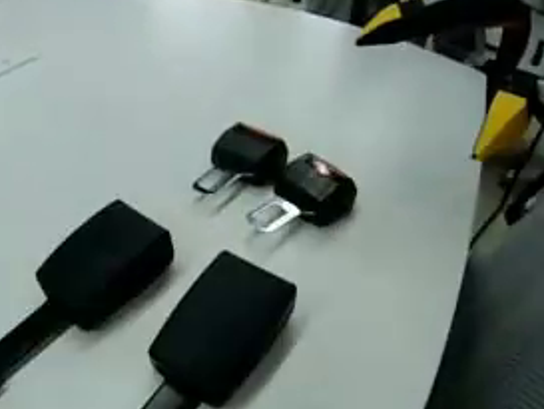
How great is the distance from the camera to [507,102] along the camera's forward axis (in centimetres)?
22.8

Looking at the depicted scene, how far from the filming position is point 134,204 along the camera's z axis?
11.42 inches

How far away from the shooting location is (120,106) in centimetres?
38.7

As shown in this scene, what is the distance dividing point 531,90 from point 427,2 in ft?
0.35

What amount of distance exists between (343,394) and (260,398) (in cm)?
4.5

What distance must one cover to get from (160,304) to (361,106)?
0.30m

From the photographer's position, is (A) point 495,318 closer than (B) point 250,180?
Yes

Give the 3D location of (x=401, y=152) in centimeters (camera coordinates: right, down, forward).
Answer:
(12.3, -4.8, 38.2)

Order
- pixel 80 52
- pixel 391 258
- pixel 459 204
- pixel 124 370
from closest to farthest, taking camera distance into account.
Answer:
pixel 124 370 → pixel 391 258 → pixel 459 204 → pixel 80 52

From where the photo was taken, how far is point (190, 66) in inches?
18.31

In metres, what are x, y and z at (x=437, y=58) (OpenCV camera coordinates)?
(0.266, -0.223, 0.598)

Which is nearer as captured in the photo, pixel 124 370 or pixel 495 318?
pixel 124 370

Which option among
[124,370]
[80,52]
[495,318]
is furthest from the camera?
[80,52]

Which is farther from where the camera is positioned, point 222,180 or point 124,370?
point 222,180

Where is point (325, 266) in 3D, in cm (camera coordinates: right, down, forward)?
(3.6, 4.0, 27.2)

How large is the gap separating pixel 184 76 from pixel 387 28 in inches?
9.42

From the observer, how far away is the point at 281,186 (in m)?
0.30

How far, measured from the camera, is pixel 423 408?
0.21 meters

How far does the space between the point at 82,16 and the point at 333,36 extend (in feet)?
1.32

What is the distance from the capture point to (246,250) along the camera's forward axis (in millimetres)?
272

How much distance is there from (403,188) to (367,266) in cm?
9.7

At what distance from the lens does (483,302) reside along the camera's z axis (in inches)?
10.15

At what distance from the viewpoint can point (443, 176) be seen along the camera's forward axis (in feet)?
1.19
